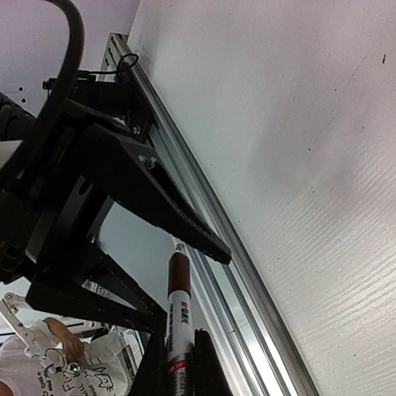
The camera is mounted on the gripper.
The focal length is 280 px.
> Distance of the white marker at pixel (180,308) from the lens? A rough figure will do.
4 inches
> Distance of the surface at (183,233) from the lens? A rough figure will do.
5 inches
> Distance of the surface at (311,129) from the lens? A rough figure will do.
8 inches
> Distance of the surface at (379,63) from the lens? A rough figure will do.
6 inches
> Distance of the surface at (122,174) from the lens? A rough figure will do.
4 inches
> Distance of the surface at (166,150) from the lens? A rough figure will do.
15 inches
